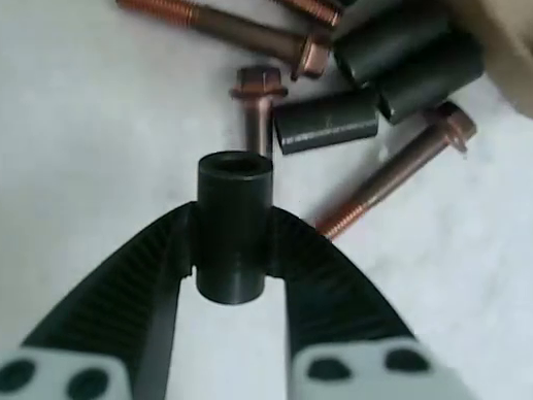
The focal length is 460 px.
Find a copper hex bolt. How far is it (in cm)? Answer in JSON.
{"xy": [305, 54], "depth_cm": 16.0}
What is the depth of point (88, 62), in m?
0.175
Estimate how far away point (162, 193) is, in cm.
18.8
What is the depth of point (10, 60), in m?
0.174
